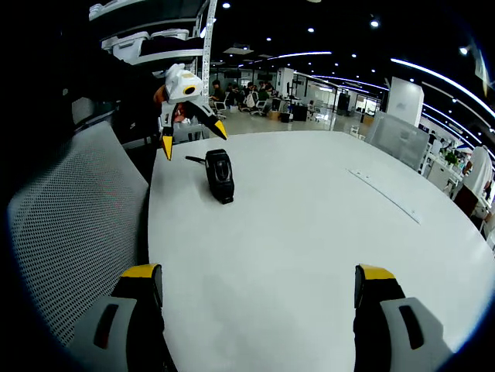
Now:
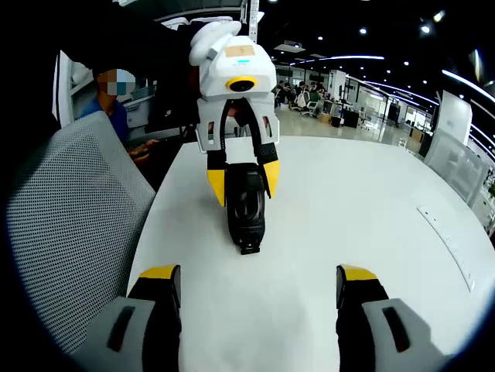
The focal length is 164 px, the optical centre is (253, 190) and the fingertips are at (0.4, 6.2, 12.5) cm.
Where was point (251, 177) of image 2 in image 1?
[222, 155]
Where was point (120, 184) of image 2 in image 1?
[121, 179]
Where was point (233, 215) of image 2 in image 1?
[214, 179]
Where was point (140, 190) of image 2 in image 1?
[138, 183]
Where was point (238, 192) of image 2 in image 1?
[216, 162]
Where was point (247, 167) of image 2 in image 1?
[218, 151]
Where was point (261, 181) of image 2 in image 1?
[228, 161]
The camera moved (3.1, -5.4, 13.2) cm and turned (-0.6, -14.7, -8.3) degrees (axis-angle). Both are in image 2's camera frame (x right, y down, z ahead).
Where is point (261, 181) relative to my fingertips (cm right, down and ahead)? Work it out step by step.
In image 1: (228, 161)
Lens distortion: too large to triangulate
Depth ~ 18.6 cm
Right of the camera = (x - centre x) * depth / focal length = (261 - 253) * 18.6 / 164 = 0.9 cm
Down from the camera = (y - centre y) * depth / focal length = (181 - 190) * 18.6 / 164 = -1.0 cm
Offset = (right, down, depth) - fingertips = (0.9, -1.0, 18.6) - (0.4, 6.2, 12.5) = (0.5, -7.2, 6.1) cm
Between the fingers? no
